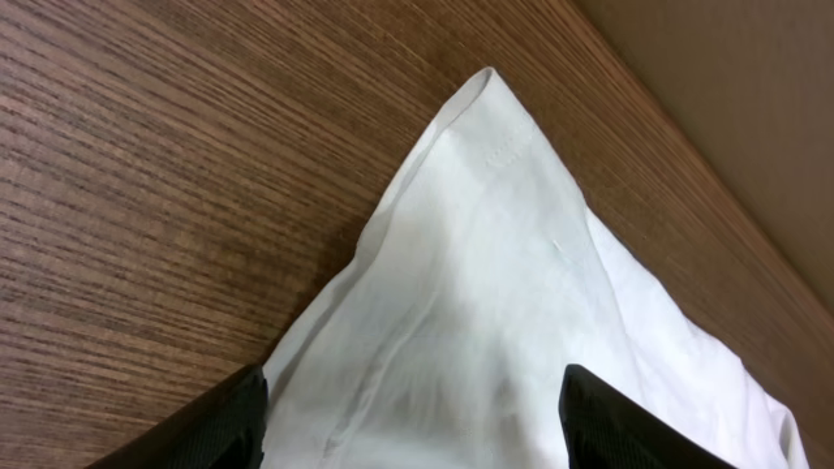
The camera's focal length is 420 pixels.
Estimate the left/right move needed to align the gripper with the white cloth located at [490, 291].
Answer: 0.027 m to the right
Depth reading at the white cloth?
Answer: around 0.154 m
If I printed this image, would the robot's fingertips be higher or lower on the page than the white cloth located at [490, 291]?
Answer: lower
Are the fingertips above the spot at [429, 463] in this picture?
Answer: yes
